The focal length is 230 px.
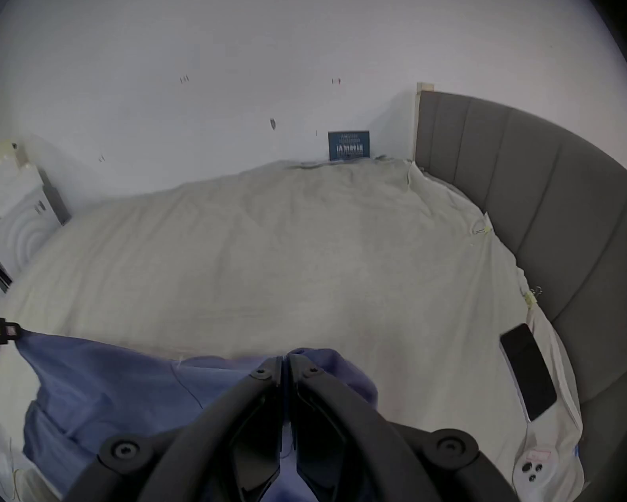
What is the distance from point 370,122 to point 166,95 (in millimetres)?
883

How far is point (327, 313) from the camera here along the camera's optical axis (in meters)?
0.33

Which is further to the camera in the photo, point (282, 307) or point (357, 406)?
point (282, 307)

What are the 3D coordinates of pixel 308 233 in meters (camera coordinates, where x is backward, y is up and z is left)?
(-0.479, 0.038, 0.010)

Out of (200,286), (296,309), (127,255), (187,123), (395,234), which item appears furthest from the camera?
(187,123)

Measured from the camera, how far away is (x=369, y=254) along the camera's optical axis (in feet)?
1.35

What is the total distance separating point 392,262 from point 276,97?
78.5cm

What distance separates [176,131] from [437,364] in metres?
1.16

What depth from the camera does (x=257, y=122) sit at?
2.686 feet

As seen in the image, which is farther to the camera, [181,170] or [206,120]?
[181,170]

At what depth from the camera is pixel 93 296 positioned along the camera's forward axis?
14.34 inches

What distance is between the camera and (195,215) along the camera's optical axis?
0.61m

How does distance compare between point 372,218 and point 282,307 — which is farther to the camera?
point 372,218

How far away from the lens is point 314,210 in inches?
21.69

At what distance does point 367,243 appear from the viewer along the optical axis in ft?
1.43

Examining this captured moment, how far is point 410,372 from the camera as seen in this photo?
0.25m

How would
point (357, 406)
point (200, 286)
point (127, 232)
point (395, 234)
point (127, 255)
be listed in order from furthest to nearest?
1. point (127, 232)
2. point (127, 255)
3. point (395, 234)
4. point (200, 286)
5. point (357, 406)

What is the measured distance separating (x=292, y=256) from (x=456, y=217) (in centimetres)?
39.7

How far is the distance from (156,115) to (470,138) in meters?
1.18

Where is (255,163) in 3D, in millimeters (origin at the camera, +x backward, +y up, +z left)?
(-931, 393, 250)

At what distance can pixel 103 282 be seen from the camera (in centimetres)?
39.9

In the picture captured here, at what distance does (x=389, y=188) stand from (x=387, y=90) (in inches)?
20.10

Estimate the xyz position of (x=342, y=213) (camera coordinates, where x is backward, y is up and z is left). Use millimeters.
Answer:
(-523, 87, -70)
